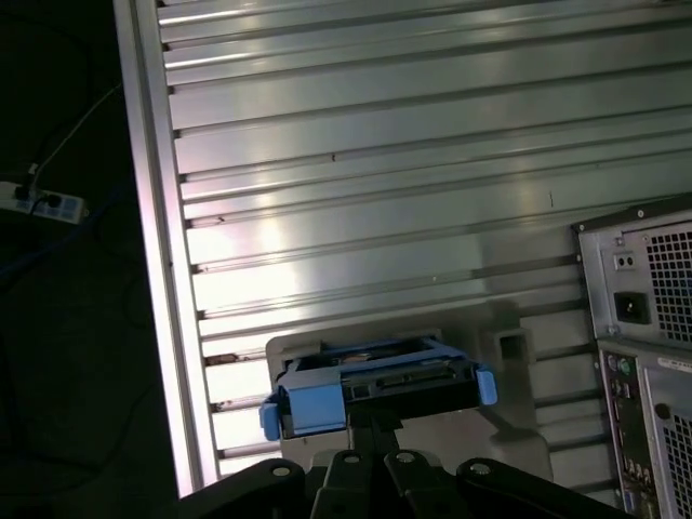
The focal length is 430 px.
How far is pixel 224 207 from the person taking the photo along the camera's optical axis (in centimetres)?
37.2

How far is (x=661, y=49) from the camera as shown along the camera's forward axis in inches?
15.08

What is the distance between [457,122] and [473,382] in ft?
0.819

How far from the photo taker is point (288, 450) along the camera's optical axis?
0.354 m

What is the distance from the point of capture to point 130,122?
1.213 ft

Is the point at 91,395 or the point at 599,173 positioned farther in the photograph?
the point at 91,395

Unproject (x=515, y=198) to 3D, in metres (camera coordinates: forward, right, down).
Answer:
(0.375, 0.150, -0.059)

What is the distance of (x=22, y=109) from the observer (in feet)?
3.916

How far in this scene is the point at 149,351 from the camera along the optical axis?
1168 mm

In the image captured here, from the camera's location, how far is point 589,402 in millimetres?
369

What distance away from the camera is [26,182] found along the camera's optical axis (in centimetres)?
117.4

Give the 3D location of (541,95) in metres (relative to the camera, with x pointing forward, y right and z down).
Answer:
(0.380, 0.176, -0.152)

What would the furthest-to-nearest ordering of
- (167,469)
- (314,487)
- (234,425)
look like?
(167,469) → (234,425) → (314,487)

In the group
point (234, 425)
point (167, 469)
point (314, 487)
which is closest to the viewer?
point (314, 487)

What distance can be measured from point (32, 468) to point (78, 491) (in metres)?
0.138

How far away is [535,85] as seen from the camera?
38.0 centimetres

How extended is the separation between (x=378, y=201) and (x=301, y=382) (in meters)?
0.196

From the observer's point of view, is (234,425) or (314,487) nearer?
(314,487)

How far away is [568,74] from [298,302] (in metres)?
0.315

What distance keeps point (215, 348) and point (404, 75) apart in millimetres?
291

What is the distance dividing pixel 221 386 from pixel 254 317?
65 mm

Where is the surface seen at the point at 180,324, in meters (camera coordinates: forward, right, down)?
(0.371, -0.143, 0.051)

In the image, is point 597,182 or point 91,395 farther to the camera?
point 91,395
